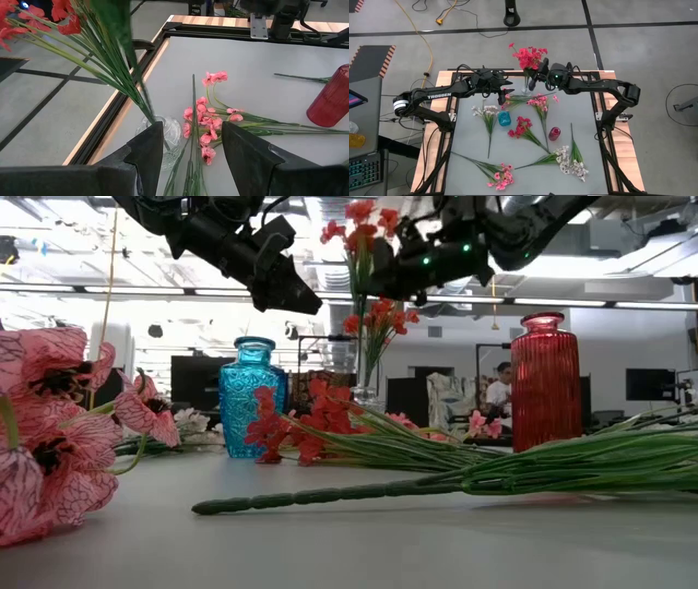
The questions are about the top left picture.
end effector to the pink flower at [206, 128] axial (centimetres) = 19.4
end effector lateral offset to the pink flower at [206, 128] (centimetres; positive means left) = -4.5
